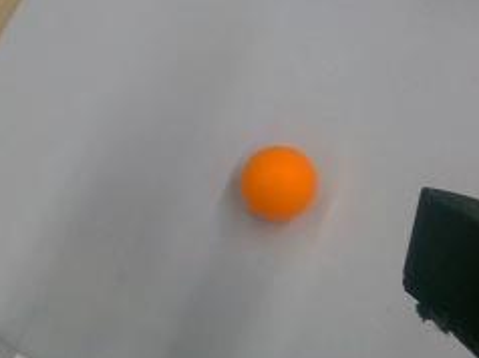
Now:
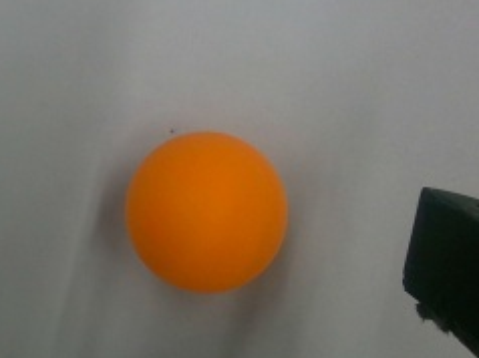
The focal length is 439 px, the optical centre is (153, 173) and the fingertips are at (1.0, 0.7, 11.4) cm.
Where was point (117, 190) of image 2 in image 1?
[234, 178]
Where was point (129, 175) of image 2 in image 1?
[242, 172]
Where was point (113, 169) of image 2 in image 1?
[233, 168]
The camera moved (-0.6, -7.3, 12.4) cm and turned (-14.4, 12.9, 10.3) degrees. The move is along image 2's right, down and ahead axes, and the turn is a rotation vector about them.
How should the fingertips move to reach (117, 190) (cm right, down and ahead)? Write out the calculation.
Match in image 1: (234, 178)
Lens distortion: small
Without the rotation = (234, 178) rotated by (14.4, -12.9, -10.3) degrees = (125, 61)
Shift in y = 61 − 190 = -129 px
Pixels from centre = 61 − 173 = -112 px
Depth = (focal length × move down − pixels from centre × move ahead) ÷ shift = (439 × (-7.3) − (-112) × 12.4) ÷ (-129) = (-3204.7 − (-1388.8)) ÷ (-129) = -1815.9 ÷ (-129) = 14.1 cm
Right of the camera = (x − centre x) × depth ÷ focal length = (117 − 153) × 14.1 ÷ 439 = -1.2 cm
Down from the camera = (y − centre y) × depth ÷ focal length = (190 − 173) × 14.1 ÷ 439 = 0.5 cm
From the fingertips = (right, down, depth) − fingertips = (-1.2, 0.5, 14.1) − (1.0, 0.7, 11.4) = (-2.2, -0.2, 2.7) cm
Between the fingers? no
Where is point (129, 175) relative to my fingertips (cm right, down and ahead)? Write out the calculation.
Match in image 1: (242, 172)
Lens distortion: small
Without the rotation = (242, 172) rotated by (14.4, -12.9, -10.3) degrees = (132, 53)
Shift in y = 53 − 175 = -122 px
Pixels from centre = 53 − 173 = -120 px
Depth = (focal length × move down − pixels from centre × move ahead) ÷ shift = (439 × (-7.3) − (-120) × 12.4) ÷ (-122) = (-3204.7 − (-1488)) ÷ (-122) = -1716.7 ÷ (-122) = 14.1 cm
Right of the camera = (x − centre x) × depth ÷ focal length = (129 − 153) × 14.1 ÷ 439 = -0.8 cm
Down from the camera = (y − centre y) × depth ÷ focal length = (175 − 173) × 14.1 ÷ 439 = 0.1 cm
From the fingertips = (right, down, depth) − fingertips = (-0.8, 0.1, 14.1) − (1.0, 0.7, 11.4) = (-1.8, -0.6, 2.7) cm
Between the fingers? no
